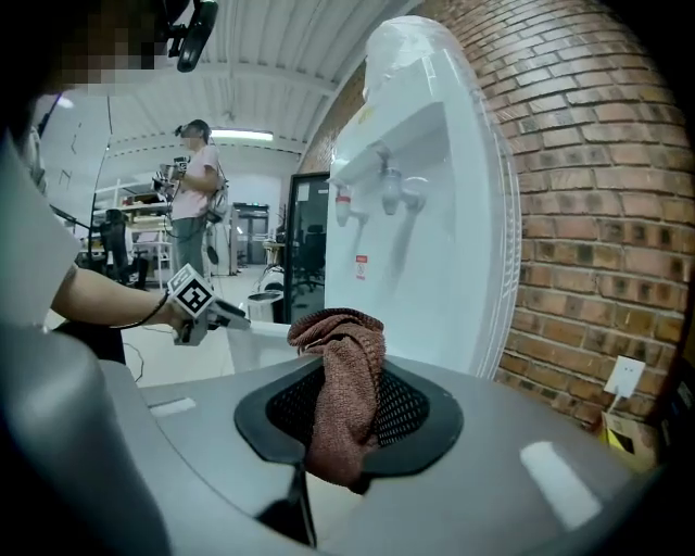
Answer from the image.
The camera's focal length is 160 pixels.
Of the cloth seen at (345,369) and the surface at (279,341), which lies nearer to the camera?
the cloth seen at (345,369)
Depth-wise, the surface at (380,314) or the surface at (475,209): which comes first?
the surface at (475,209)
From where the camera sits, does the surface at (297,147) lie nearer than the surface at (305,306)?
nope
